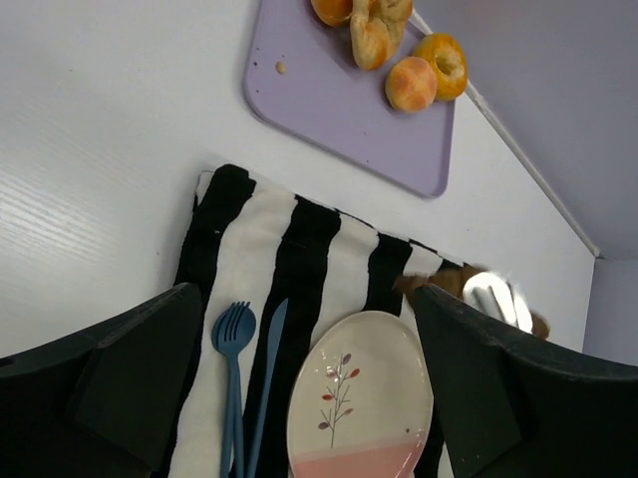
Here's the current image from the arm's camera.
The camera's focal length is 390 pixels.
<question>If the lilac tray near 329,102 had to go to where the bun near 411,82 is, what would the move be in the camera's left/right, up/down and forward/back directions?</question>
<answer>9.7 centimetres right; 3.5 centimetres up; 3.0 centimetres forward</answer>
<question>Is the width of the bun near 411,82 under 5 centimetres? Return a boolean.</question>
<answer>false</answer>
